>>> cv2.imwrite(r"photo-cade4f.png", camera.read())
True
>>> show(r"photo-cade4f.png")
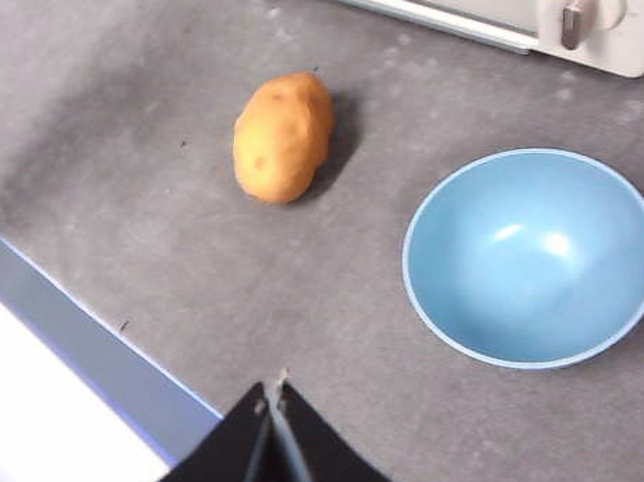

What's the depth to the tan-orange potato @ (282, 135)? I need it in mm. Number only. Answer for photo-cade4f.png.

417

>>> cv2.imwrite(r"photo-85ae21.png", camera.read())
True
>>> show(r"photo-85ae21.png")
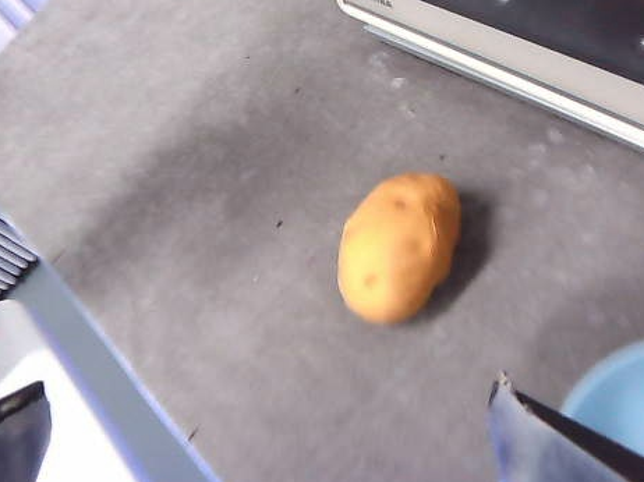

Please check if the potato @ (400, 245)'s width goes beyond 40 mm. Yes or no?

Yes

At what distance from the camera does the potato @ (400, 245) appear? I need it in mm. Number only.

351

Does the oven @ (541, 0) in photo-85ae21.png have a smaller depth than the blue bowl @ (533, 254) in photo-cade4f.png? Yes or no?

Yes

